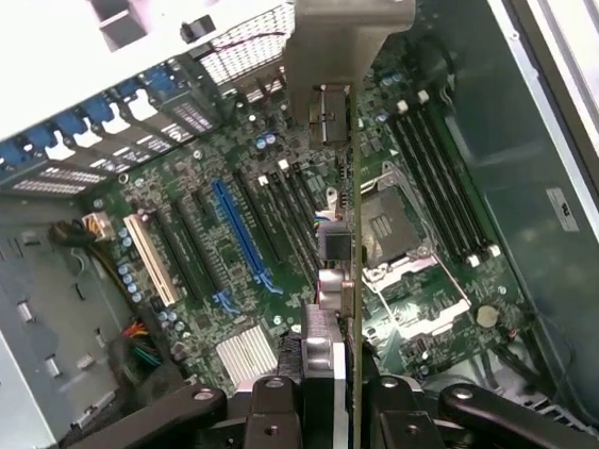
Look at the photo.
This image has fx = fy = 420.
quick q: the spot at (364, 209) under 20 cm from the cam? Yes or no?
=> No
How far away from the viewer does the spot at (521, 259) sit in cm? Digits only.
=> 35.0
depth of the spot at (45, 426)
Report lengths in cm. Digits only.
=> 23.6
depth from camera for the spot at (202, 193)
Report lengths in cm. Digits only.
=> 37.6
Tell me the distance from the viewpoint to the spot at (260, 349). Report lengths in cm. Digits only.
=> 37.2
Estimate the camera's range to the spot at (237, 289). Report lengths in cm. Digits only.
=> 37.8
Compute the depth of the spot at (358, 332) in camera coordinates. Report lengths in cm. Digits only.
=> 11.8
